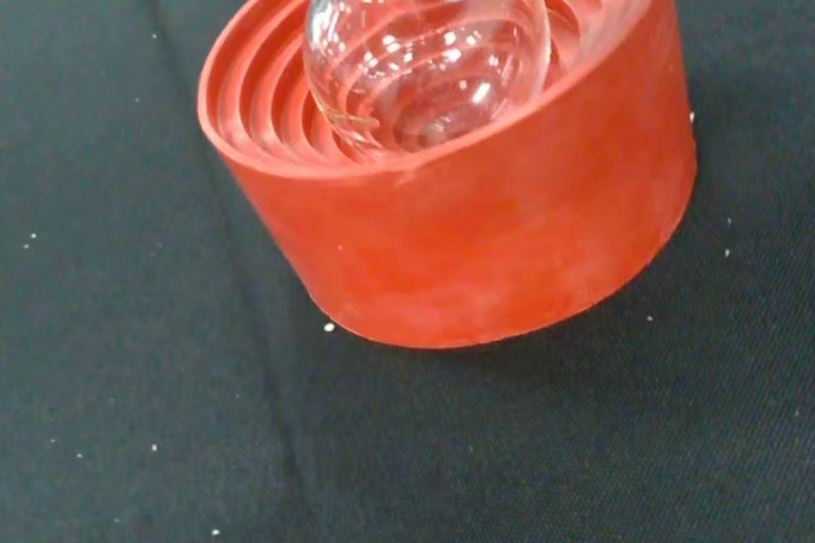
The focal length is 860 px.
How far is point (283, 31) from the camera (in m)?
0.195
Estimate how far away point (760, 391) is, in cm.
14.8
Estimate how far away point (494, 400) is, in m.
0.165
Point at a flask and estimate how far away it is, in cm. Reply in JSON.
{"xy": [425, 44], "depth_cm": 16.1}
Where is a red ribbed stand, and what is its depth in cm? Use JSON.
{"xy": [479, 238], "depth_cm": 15.0}
